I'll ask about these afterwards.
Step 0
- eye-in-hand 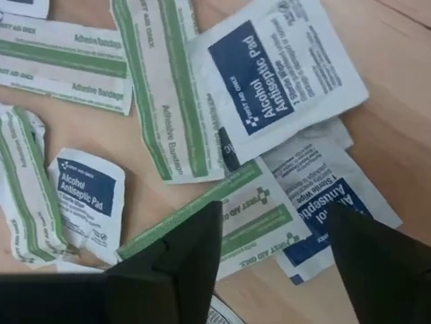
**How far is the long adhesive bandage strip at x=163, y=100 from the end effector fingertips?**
Around 0.066 meters.

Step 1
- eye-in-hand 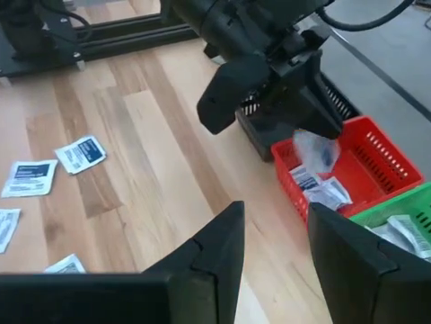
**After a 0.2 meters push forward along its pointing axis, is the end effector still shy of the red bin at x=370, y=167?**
Yep.

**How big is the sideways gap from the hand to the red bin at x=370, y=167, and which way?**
Right: 0.155 meters.

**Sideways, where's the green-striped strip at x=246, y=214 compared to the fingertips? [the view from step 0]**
Left: 0.012 meters.

